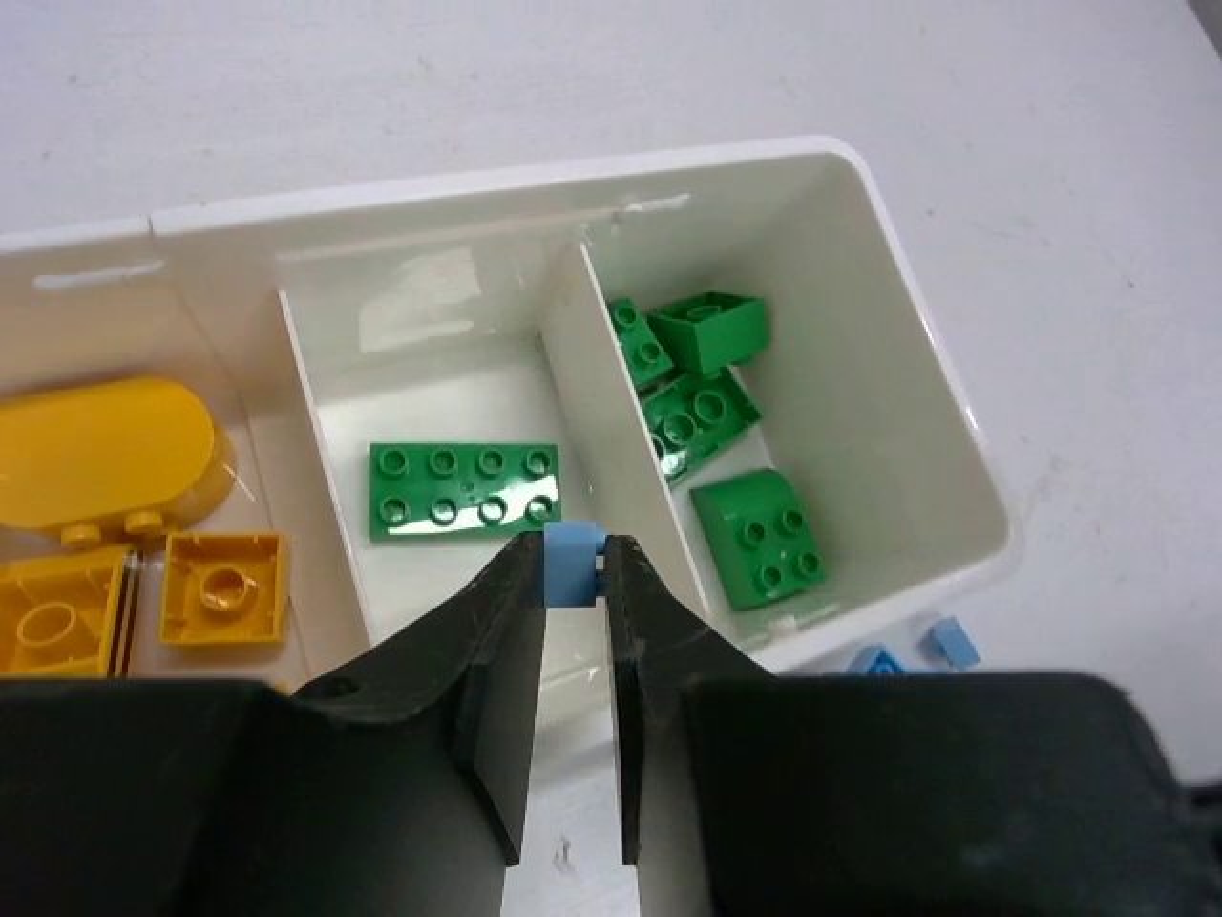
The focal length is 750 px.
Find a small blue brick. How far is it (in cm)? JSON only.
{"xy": [573, 556], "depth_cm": 14.8}
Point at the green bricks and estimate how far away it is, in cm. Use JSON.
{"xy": [764, 537], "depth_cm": 26.1}
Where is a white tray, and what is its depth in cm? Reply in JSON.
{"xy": [917, 346], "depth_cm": 22.3}
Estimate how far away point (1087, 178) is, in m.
0.405
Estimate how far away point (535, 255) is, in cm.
22.7
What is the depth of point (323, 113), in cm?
28.9
